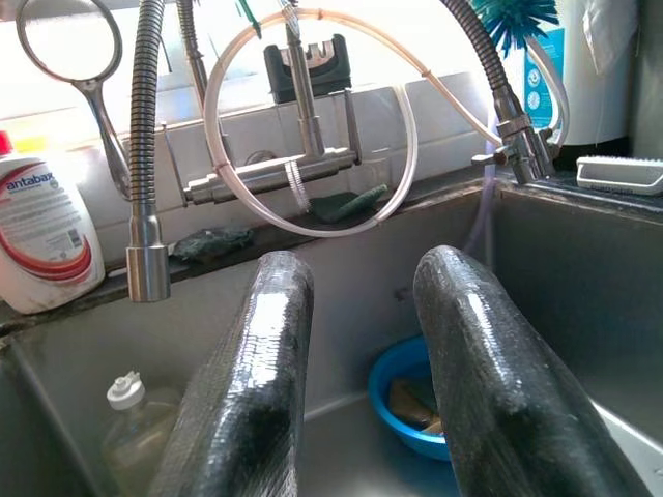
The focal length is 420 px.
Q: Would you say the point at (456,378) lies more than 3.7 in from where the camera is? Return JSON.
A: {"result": false}
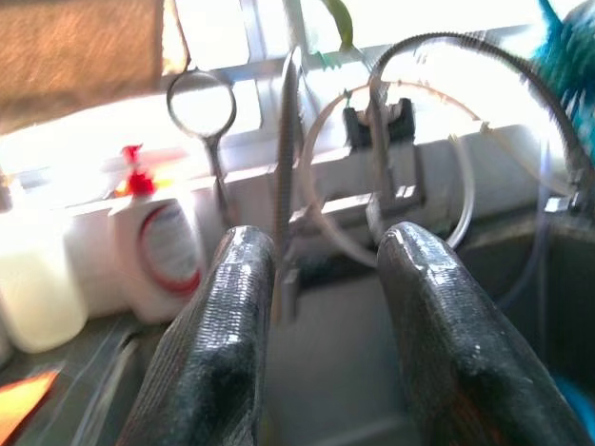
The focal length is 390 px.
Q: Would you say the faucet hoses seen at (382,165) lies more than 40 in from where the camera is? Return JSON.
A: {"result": false}
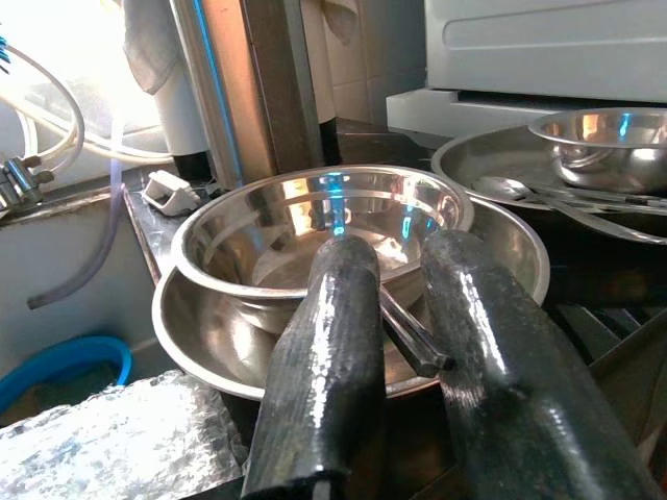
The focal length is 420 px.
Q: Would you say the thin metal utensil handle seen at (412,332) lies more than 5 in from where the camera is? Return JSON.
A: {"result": false}
